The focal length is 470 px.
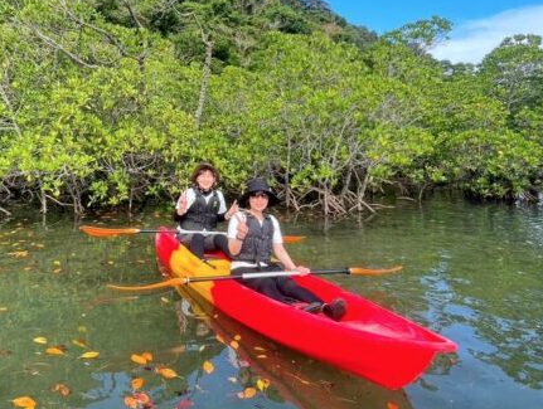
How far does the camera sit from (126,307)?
236 inches

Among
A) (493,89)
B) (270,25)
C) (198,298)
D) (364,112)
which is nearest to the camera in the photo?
(198,298)

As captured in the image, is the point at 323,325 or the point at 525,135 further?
the point at 525,135

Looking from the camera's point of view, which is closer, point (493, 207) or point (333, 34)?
point (493, 207)

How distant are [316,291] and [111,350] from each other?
2.25 meters

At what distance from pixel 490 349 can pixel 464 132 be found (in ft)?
46.7

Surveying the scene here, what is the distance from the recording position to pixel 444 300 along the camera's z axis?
251 inches

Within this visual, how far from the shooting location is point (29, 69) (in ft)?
41.8

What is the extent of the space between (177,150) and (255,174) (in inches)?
128

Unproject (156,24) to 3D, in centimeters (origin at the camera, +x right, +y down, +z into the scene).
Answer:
(-809, -1276, 3340)

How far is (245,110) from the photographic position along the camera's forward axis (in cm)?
1615

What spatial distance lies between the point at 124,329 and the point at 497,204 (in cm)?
1767

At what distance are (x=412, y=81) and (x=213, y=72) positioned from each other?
12534 millimetres

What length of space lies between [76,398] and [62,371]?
0.53 metres

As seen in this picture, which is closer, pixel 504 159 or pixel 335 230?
pixel 335 230

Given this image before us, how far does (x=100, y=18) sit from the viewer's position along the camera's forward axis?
14.7 meters

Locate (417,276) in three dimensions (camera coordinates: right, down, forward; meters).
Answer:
(2.43, 1.19, 7.67)

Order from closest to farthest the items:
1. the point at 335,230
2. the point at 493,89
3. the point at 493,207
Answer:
the point at 335,230, the point at 493,207, the point at 493,89

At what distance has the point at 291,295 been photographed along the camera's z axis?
203 inches

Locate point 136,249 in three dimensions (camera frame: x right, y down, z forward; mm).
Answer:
(-2690, 907, 9482)

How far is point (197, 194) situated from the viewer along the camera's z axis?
7.60m

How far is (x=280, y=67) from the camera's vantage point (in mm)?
15747

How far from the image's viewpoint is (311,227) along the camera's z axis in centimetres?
1284
